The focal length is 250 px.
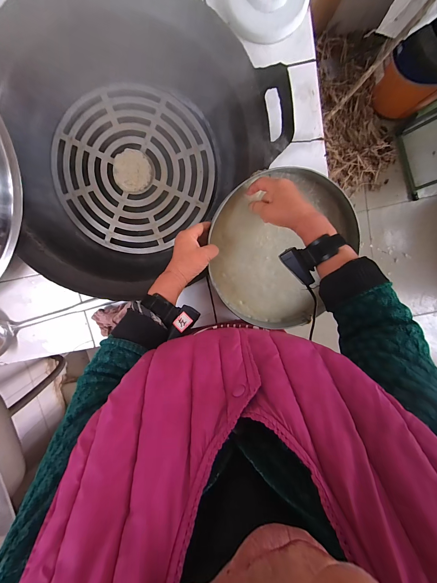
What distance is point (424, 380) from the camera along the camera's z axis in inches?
10.13

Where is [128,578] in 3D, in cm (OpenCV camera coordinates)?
(-5.0, 15.9, 13.8)

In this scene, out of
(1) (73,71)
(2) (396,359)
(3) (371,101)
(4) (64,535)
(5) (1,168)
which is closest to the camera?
(4) (64,535)

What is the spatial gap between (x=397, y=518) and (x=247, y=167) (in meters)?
0.558

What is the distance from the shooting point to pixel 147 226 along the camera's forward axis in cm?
63.6

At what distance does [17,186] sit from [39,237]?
0.386 ft

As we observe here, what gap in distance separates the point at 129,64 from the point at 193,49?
15.7 centimetres

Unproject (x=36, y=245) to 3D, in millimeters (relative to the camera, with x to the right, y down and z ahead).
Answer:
(-407, -102, 555)

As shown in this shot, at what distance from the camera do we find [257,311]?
22.27 inches

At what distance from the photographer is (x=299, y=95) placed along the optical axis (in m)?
0.506

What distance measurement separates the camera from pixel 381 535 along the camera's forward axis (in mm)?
142

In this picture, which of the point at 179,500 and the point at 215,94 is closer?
the point at 179,500

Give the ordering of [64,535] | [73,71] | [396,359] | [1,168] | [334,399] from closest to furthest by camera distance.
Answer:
1. [64,535]
2. [334,399]
3. [396,359]
4. [1,168]
5. [73,71]

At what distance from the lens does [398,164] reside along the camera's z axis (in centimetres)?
123.1

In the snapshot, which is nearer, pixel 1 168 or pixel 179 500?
pixel 179 500

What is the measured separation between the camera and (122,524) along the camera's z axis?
157 mm

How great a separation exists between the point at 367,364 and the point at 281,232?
30.6cm

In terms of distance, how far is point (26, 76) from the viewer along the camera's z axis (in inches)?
20.31

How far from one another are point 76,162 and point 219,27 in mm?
418

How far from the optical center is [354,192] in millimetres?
1235

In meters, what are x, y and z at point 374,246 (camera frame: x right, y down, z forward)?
(0.813, -0.233, 1.295)

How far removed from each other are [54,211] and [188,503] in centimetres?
67.8

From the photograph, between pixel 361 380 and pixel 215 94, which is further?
pixel 215 94
